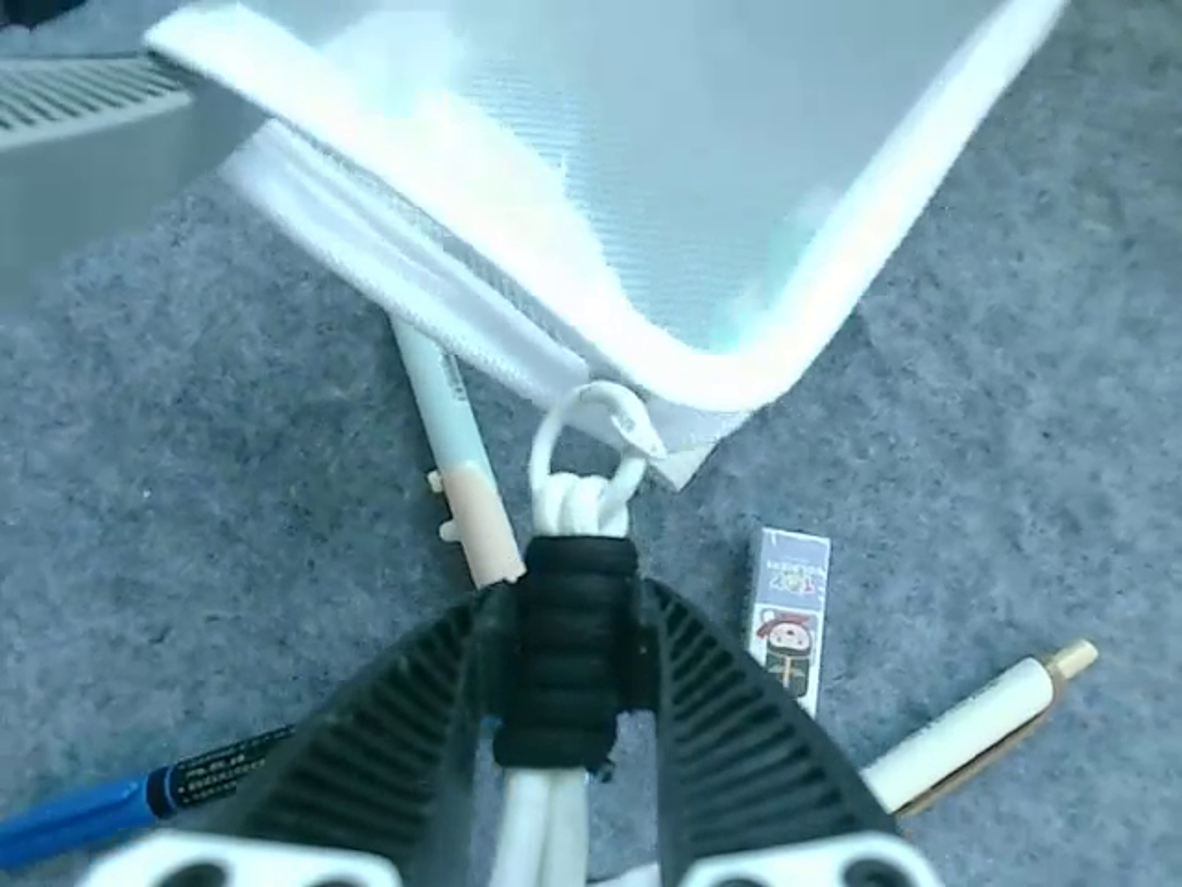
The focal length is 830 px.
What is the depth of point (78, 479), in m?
0.206
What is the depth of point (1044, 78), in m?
0.227
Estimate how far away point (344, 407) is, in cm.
20.9
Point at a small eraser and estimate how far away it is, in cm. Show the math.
Pixel: (789, 610)
Edges: (748, 618), (823, 624)
Size in the image = sqrt((823 - 748)^2 + (624 - 618)^2) = 75 px
Real size: about 1.7 cm
Depth = focal length * real size / size in the image = 830 * 1.7 / 75 = 18.8 cm
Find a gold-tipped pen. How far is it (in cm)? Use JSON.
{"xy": [970, 723], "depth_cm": 18.5}
